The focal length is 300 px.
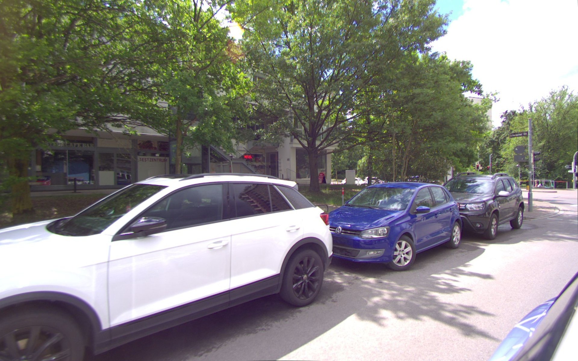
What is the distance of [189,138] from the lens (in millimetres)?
8876

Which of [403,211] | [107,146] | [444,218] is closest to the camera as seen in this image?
[403,211]

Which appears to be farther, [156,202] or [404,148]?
[404,148]

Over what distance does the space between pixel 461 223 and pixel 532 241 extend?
2049 mm

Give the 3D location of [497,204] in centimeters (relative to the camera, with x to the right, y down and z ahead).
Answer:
(542, 68, 762)

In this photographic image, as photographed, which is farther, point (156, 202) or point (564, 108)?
point (564, 108)

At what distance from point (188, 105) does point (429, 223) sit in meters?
6.56

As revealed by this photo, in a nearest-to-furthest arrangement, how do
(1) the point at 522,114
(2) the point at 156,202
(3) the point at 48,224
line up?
(2) the point at 156,202 → (3) the point at 48,224 → (1) the point at 522,114

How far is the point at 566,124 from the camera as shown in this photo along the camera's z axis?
46.6 metres

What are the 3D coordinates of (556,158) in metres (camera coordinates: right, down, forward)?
(43.88, -2.87, 48.33)

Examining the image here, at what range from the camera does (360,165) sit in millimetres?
16672

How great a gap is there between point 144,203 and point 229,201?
0.78 metres

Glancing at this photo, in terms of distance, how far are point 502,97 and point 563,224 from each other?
948 cm

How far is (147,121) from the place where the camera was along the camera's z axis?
913 cm

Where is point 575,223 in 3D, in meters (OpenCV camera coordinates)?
(9.68, 1.49, 9.98)

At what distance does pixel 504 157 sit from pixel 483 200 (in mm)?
67711

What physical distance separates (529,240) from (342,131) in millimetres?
13035

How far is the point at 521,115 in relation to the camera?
167 feet

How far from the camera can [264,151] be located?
2939cm

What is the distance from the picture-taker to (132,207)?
7.96 ft

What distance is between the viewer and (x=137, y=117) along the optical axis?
9820 millimetres

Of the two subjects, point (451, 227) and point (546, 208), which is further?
point (546, 208)

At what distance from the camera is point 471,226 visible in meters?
7.68
